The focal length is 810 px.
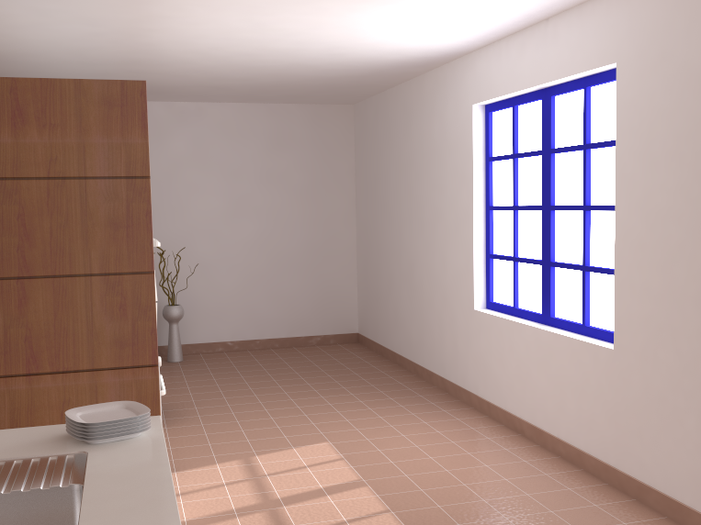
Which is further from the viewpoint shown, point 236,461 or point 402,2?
point 236,461

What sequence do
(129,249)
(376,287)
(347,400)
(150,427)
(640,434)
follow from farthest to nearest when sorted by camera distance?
(376,287) > (347,400) > (640,434) > (129,249) > (150,427)

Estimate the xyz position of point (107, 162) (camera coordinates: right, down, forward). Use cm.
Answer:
(-100, -41, 339)

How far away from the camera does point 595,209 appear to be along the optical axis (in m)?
4.40

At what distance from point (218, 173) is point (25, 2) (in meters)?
4.12

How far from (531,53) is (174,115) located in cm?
425

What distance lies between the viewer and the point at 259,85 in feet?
23.1

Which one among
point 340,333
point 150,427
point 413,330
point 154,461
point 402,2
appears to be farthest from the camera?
point 340,333

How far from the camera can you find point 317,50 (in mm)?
5492

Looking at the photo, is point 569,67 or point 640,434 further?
point 569,67

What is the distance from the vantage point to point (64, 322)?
339 centimetres

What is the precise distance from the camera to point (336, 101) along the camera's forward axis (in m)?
8.20

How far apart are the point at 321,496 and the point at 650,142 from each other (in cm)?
235

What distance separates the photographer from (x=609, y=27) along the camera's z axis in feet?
13.3

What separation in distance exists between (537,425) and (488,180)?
69.0 inches

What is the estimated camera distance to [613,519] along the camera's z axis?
371cm

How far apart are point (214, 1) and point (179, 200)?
4150 millimetres

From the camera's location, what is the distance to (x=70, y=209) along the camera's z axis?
132 inches

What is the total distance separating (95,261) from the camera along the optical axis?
3401 mm

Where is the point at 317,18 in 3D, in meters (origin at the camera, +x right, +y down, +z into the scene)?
(-0.18, -1.35, 4.55)

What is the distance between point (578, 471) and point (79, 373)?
2.65 metres

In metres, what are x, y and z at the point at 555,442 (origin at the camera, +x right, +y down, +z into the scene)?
(1.19, 1.05, 4.69)

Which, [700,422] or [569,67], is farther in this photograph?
[569,67]
